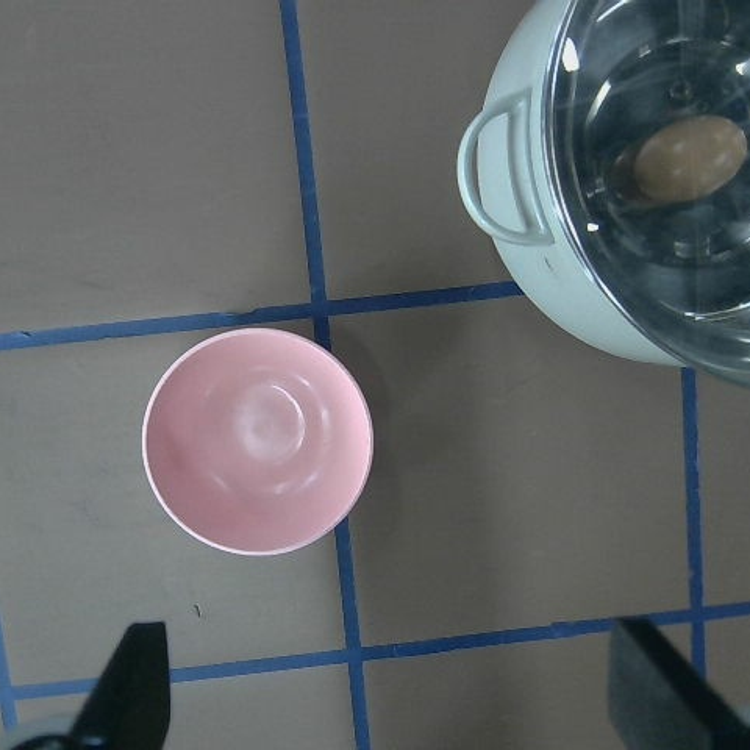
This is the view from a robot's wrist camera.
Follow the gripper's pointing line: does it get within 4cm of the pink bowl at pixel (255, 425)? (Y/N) N
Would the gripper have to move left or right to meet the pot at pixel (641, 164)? Right
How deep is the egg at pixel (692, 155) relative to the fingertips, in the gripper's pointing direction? 24.5cm
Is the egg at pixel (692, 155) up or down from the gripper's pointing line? Up
